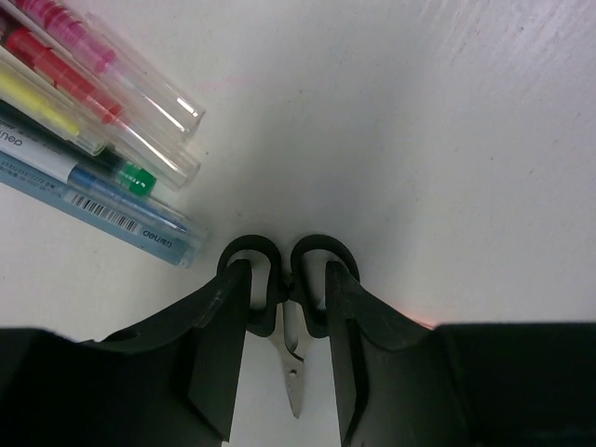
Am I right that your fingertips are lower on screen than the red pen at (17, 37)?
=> Yes
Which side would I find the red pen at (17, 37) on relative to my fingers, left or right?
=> Left
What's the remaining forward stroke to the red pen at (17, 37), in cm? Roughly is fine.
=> About 3 centimeters
